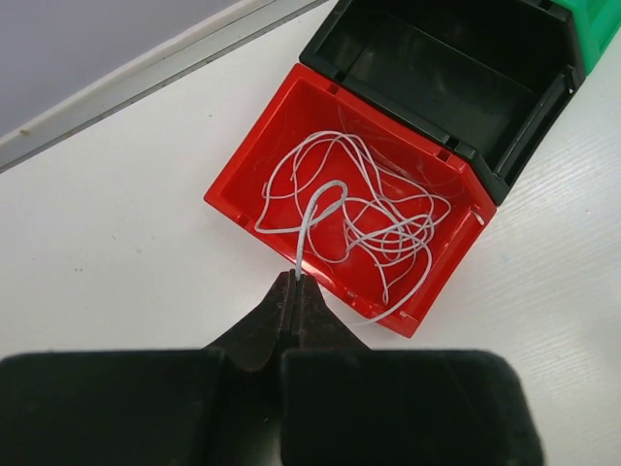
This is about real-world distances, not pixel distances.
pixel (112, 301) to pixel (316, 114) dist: 25.6cm
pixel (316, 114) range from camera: 29.6cm
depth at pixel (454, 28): 30.8cm
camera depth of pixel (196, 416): 3.2cm
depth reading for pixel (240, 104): 35.6cm
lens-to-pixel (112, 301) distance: 35.7cm
